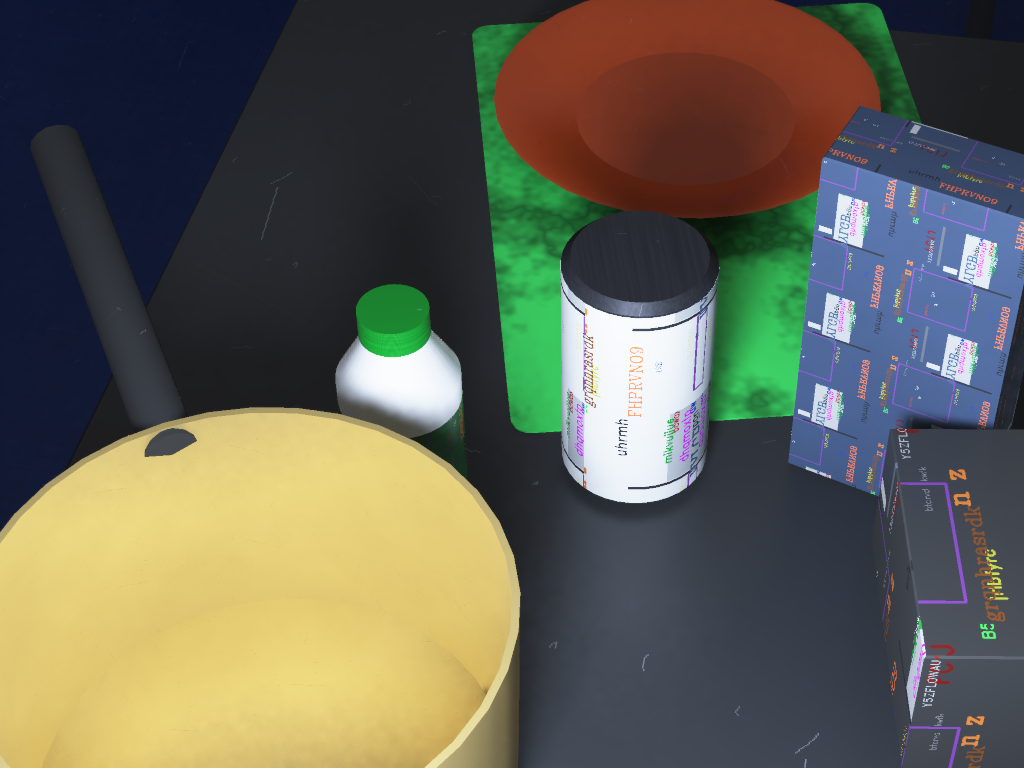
The distance between the camera and the box at column 908, row 294 comes out to 0.805 m.
The distance between the camera and the spot at column 352, row 718 comes out to 0.808 m.
The distance between the camera and the can at column 637, row 355 comes out to 0.820 m.
The distance between the camera and the plate at column 682, row 103 comes out to 1.094 m.
The distance between the camera and the spot at column 240, row 665 comes out to 0.828 m.
The distance between the camera and the spot at column 306, row 622 comes out to 0.843 m.
